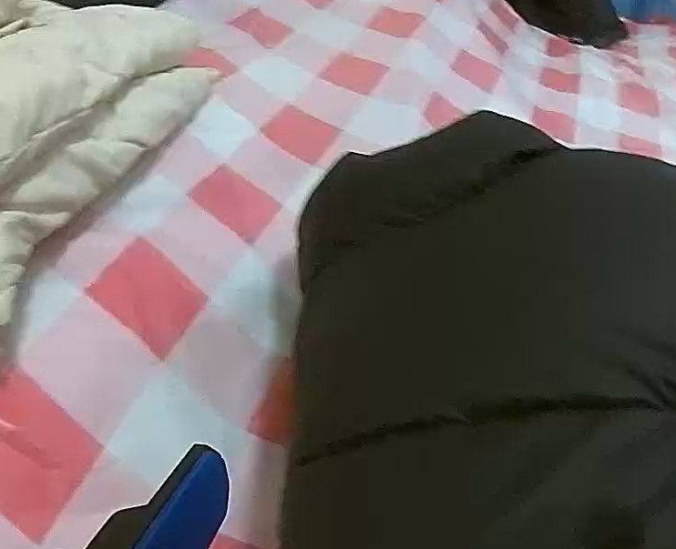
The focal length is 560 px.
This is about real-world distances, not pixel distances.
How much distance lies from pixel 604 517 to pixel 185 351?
227mm

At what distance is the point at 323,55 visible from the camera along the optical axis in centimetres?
54.3

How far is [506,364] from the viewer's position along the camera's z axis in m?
0.16

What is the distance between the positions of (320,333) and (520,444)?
0.11m

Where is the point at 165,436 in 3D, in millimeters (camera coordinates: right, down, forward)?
(-85, 75, 253)

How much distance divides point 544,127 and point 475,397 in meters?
0.52

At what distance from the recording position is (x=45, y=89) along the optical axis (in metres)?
0.22

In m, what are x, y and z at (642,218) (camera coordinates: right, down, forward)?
(0.112, -0.022, 0.186)

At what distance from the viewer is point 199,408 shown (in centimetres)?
27.4

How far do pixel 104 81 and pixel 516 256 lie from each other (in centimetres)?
22.8

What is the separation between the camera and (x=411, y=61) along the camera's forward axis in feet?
1.88

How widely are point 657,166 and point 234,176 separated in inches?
11.13

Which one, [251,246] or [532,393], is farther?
[251,246]

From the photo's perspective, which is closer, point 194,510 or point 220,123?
point 194,510

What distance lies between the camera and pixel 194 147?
1.276ft

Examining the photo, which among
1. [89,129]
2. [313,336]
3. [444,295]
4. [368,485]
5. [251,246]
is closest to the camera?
[368,485]

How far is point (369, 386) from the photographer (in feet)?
0.58

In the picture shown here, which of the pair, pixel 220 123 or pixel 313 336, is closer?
pixel 313 336

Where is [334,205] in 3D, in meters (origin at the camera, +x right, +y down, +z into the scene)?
(-0.002, -0.035, 0.282)

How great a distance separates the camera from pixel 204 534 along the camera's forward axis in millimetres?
102

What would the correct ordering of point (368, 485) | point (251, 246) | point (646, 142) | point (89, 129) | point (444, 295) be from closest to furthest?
point (368, 485) < point (444, 295) < point (89, 129) < point (251, 246) < point (646, 142)

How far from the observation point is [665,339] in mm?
151

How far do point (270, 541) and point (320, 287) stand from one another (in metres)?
0.12
